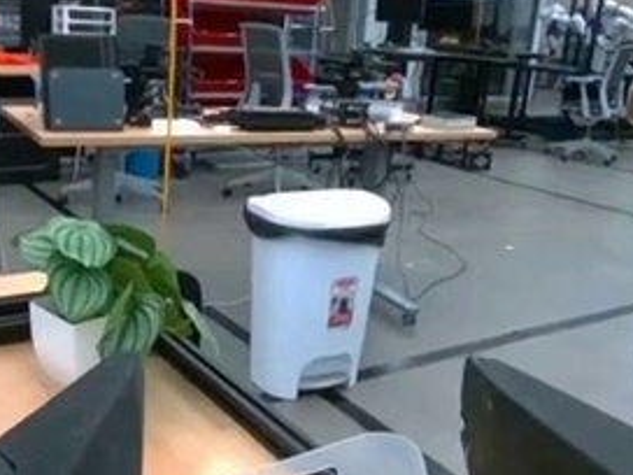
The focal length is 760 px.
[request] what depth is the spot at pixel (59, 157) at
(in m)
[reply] 4.973 metres
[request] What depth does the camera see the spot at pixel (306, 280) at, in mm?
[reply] 2284 millimetres
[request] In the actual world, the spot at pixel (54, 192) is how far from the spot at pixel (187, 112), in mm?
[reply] 2149 millimetres
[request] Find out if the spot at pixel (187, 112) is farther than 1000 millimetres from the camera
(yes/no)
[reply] yes
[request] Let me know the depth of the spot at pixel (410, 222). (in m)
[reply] 4.663 metres
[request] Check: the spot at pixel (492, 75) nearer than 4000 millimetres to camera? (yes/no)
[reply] no
